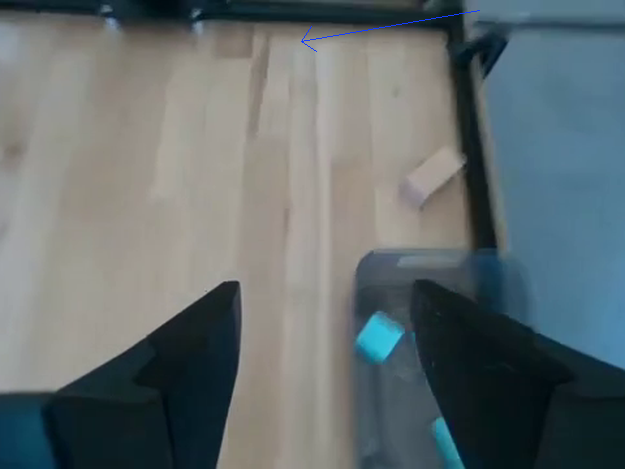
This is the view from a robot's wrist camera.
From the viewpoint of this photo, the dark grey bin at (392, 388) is 38.8 cm away.
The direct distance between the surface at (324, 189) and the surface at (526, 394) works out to 39.8 cm.
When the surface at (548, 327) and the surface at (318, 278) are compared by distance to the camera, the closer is the surface at (318, 278).
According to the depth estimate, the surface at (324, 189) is 45.7 cm from the camera.
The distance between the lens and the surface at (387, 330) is 37.5 cm.
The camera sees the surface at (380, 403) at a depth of 38.3 cm.
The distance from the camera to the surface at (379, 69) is 52.1 cm.
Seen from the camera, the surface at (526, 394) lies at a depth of 6.5 cm.
